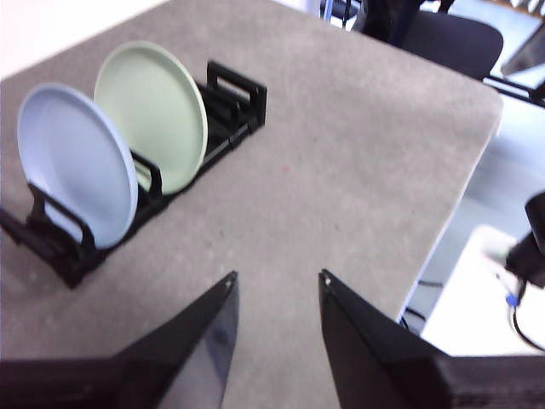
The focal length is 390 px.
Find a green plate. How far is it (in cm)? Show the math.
Pixel: (152, 114)
Endpoints: (115, 50), (199, 165)
Size in pixels = sqrt((199 - 115)**2 + (165 - 50)**2) = 142 px
Physical size ~ 18.4 cm
Depth = focal length * physical size / size in pixels = 390 * 18.4 / 142 = 50.5 cm
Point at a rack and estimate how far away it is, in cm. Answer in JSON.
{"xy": [223, 111], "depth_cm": 63.7}
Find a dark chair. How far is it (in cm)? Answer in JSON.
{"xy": [442, 38], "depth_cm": 145.5}
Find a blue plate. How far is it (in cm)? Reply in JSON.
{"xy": [78, 164], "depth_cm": 47.7}
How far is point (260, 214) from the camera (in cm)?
55.9
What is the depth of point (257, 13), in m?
0.919
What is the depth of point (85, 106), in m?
0.415
